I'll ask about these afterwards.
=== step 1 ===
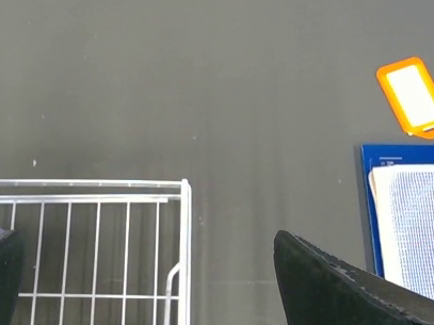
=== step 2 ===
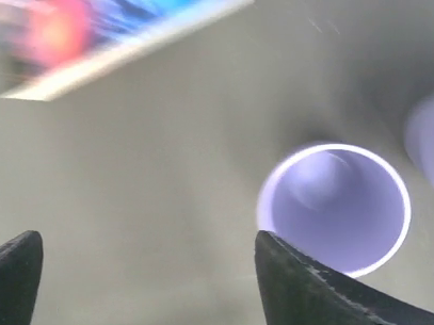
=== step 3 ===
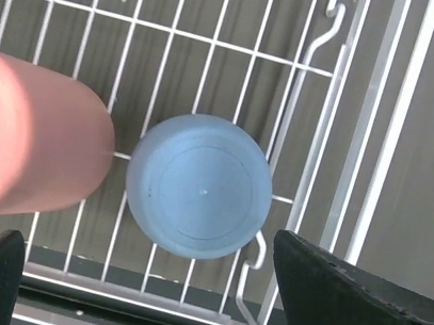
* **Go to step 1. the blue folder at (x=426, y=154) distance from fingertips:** 14.5 inches
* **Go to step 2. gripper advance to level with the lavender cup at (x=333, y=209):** 4.8 inches
